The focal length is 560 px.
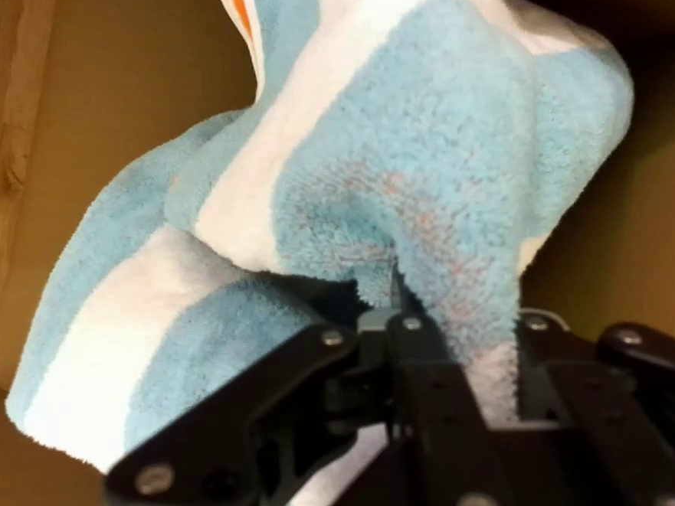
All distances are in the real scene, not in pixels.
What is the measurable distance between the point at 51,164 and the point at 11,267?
0.12 m

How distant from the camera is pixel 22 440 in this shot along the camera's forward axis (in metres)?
0.57

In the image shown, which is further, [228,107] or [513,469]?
[228,107]

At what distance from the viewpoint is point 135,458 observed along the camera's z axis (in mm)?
87

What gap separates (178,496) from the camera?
81 millimetres

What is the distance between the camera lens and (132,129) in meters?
0.53

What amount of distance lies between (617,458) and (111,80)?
0.54m

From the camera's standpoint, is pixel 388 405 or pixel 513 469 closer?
pixel 513 469

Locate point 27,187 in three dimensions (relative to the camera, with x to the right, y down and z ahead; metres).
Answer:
(-0.313, -0.066, 0.571)

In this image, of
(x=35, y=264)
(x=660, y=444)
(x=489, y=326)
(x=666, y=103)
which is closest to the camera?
(x=660, y=444)

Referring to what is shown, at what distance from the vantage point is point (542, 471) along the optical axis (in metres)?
0.09

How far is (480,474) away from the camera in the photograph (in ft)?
0.24

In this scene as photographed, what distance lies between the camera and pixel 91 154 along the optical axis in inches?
21.35

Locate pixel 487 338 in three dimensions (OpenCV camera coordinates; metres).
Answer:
(0.035, 0.020, 0.132)

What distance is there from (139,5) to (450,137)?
1.513 ft

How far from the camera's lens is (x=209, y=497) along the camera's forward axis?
0.09 m

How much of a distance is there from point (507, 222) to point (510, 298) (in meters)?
0.02

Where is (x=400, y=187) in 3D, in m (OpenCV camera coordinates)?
(0.016, -0.016, 0.139)

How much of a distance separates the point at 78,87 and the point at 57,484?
1.226ft

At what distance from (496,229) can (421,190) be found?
0.80 inches

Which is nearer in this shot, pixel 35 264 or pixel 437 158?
pixel 437 158

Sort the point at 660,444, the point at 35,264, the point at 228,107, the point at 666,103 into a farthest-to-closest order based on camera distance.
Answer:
the point at 35,264 → the point at 228,107 → the point at 666,103 → the point at 660,444

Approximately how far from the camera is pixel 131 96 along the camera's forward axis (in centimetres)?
52.5
